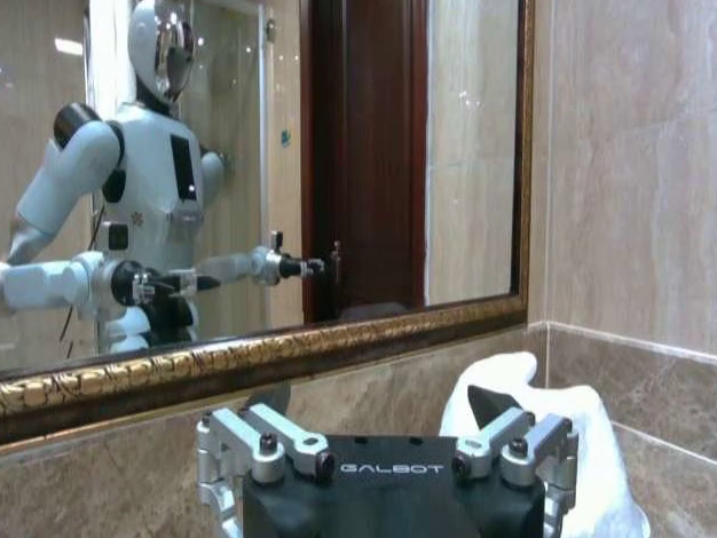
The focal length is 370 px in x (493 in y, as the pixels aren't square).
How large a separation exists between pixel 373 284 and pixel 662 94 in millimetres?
867

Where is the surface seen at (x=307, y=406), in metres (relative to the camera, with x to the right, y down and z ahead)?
(-0.063, 0.128, 0.460)

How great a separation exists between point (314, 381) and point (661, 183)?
0.628 metres

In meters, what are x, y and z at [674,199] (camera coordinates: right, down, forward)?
(0.523, -0.086, 0.610)

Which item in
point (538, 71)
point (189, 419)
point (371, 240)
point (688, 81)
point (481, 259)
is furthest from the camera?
point (371, 240)

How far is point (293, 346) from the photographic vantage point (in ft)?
1.432

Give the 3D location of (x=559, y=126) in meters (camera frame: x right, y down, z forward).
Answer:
(0.413, -0.220, 0.759)

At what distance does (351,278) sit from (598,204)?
0.913 meters

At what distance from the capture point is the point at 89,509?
0.341 m

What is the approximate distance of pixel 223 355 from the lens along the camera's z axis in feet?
1.289

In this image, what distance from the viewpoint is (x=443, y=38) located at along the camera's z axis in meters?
0.979

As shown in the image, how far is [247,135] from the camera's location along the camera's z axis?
1898mm

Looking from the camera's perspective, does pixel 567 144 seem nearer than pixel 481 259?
Yes

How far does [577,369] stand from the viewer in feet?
2.375

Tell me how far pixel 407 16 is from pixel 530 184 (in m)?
0.578

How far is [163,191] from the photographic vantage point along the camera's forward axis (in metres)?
0.974

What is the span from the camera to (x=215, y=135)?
2.116 m

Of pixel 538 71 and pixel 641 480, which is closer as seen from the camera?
pixel 641 480

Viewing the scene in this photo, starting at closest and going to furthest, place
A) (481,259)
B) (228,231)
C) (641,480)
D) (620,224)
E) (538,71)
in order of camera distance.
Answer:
1. (641,480)
2. (620,224)
3. (538,71)
4. (481,259)
5. (228,231)

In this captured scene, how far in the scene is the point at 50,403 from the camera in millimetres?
318

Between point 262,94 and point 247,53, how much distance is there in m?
0.408

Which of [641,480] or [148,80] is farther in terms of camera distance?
[148,80]

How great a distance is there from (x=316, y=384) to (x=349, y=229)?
102.2cm
